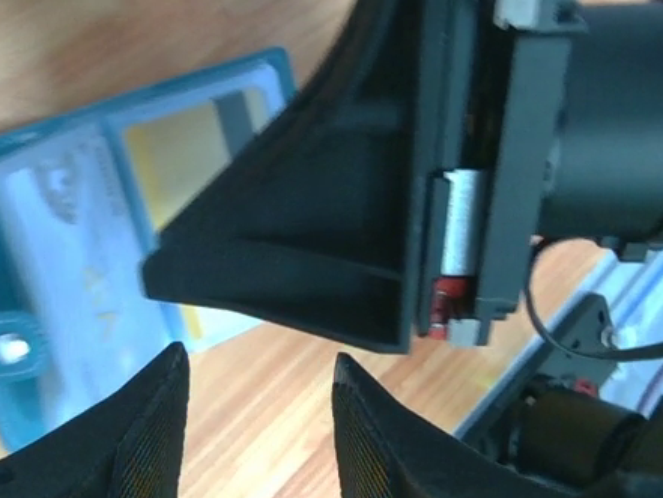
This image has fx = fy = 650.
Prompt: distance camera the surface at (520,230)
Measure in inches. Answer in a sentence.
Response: The surface at (520,230) appears at a camera distance of 5.8in.

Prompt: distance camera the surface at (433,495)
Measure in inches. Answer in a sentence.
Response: The range from the camera to the surface at (433,495) is 2.6in.

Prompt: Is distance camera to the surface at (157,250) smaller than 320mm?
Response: Yep

